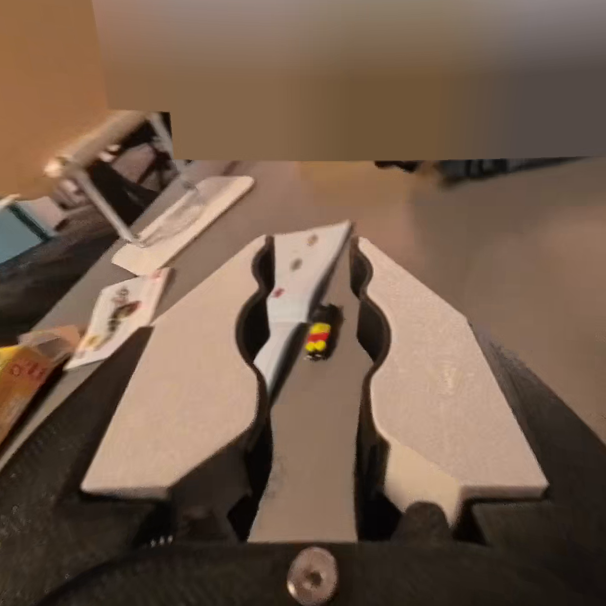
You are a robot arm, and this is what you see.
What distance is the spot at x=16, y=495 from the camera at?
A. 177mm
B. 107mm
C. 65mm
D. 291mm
C
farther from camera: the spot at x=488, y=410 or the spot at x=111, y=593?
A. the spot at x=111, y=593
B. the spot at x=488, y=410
B
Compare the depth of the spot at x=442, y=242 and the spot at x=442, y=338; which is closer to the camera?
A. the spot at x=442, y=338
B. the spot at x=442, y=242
A
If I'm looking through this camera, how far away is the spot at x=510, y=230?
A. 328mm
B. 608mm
A
